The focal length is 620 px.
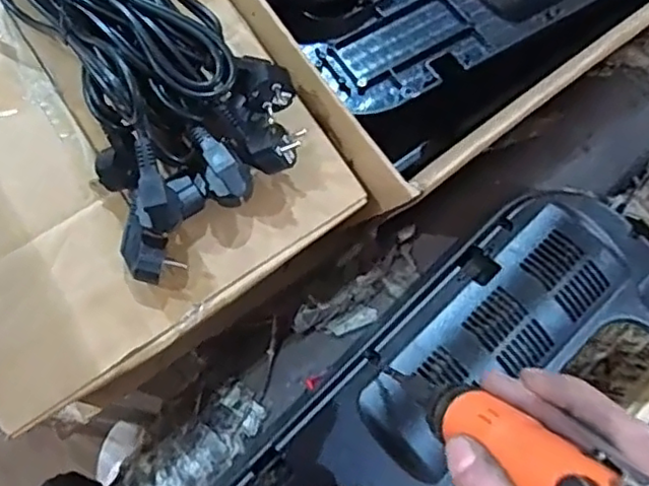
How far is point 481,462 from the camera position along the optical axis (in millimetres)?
366

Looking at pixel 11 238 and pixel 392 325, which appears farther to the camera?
pixel 392 325

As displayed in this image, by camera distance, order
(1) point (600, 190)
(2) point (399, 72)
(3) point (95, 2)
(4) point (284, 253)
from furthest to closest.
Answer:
(1) point (600, 190), (2) point (399, 72), (4) point (284, 253), (3) point (95, 2)

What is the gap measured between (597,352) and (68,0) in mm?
630

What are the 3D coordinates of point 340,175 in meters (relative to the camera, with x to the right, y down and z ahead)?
(0.009, -0.058, 0.527)

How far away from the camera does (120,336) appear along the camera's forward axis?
1.543 ft

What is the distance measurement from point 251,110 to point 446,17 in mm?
236

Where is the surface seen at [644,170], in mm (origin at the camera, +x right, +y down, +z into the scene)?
(292, -77, 691)

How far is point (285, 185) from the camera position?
51.9 cm

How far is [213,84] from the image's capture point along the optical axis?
1.501 ft

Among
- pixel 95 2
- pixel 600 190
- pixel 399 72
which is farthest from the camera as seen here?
pixel 600 190

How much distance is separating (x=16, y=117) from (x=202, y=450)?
32.2 cm

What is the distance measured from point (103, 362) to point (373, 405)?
210 mm

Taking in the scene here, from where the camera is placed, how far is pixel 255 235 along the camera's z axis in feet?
1.674

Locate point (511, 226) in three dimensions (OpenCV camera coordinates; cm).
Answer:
(14.6, -1.9, 57.9)

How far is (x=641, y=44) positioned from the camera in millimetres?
698

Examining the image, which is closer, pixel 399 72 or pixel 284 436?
pixel 284 436

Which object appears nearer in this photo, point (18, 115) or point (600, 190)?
point (18, 115)

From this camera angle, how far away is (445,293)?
1.844 feet

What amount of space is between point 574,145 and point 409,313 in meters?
0.242

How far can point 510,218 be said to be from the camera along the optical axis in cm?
58.2

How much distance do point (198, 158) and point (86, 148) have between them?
0.327ft

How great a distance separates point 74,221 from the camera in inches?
18.80
